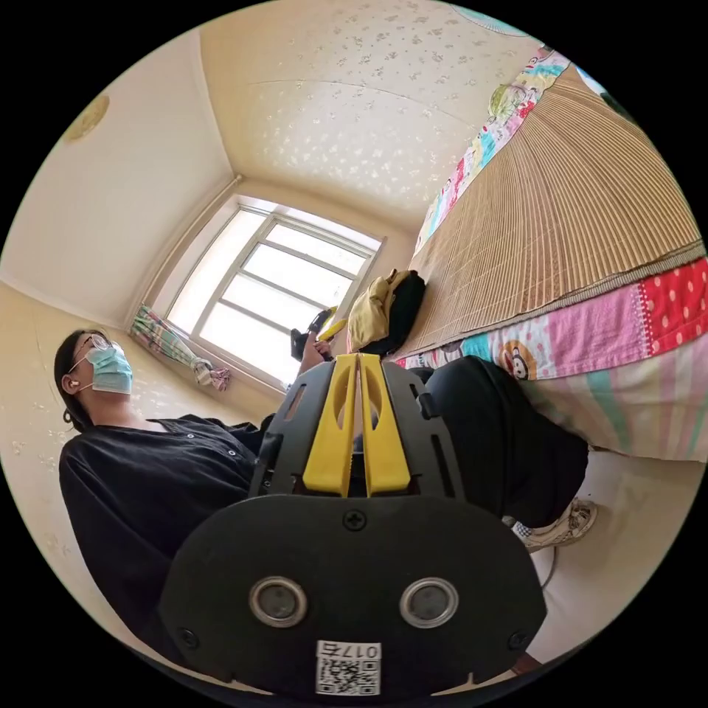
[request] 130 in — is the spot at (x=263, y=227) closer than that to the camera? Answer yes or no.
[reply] Yes
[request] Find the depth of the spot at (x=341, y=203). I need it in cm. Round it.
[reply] ~193 cm
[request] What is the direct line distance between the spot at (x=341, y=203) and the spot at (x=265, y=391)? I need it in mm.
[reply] ~2143 mm
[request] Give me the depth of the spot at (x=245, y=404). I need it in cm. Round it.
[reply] ~168 cm
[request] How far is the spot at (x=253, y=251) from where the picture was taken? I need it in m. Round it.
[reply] ~2.05 m
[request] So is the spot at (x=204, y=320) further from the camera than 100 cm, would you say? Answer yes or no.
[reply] Yes
